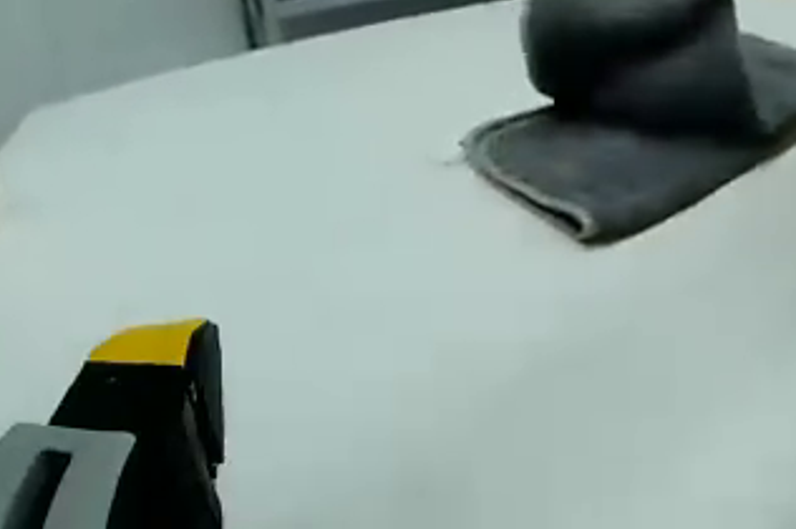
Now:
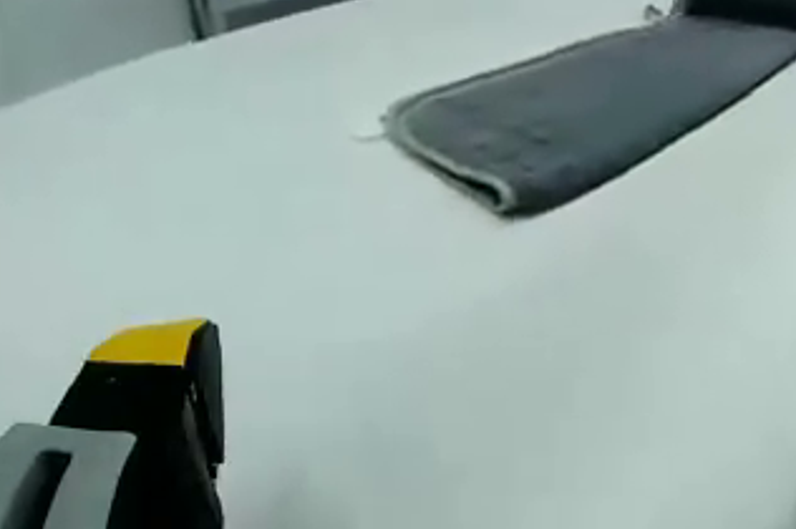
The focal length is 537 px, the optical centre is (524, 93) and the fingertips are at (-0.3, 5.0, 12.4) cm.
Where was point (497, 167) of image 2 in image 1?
[578, 197]
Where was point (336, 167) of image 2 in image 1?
[408, 188]
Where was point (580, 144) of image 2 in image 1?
[655, 176]
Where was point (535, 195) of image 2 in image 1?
[611, 224]
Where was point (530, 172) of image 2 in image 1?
[610, 202]
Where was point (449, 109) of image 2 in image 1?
[529, 137]
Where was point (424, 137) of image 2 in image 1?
[504, 164]
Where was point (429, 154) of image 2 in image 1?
[509, 182]
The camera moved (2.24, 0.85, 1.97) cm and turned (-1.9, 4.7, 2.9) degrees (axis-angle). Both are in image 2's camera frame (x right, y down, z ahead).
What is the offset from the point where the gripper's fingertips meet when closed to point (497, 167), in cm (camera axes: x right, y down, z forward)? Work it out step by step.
Same point in image 1: (578, 197)
Lens distortion: small
With the camera's turn undone = (578, 197) rotated by (1.9, -4.7, -2.9) degrees = (538, 176)
Shift in x = 538 - 497 = 41 px
Pixels from centre = 538 - 524 = 14 px
Depth = (focal length × move right - pixels from centre × move ahead) / shift = (537 × 2.24 - 14 × 1.97) / 41 = (1202.88 - 27.58) / 41 = 1175.3 / 41 = 28.7 cm
Right of the camera = (x - centre x) × depth / focal length = (497 - 524) × 28.7 / 537 = -1.4 cm
Down from the camera = (y - centre y) × depth / focal length = (167 - 93) × 28.7 / 537 = 4.0 cm
From the fingertips = (right, down, depth) - fingertips = (-1.4, 4.0, 28.7) - (-0.3, 5.0, 12.4) = (-1.1, -1.0, 16.3) cm
Between the fingers? no
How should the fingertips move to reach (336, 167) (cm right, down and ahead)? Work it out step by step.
Same point in image 1: (408, 188)
Lens distortion: too large to triangulate
Estimated depth ≈ 31.7 cm
Right of the camera ≈ -11.7 cm
Down from the camera ≈ 4.6 cm
From the fingertips = (right, down, depth) - fingertips = (-11.7, 4.6, 31.7) - (-0.3, 5.0, 12.4) = (-11.4, -0.4, 19.3) cm
Between the fingers? no
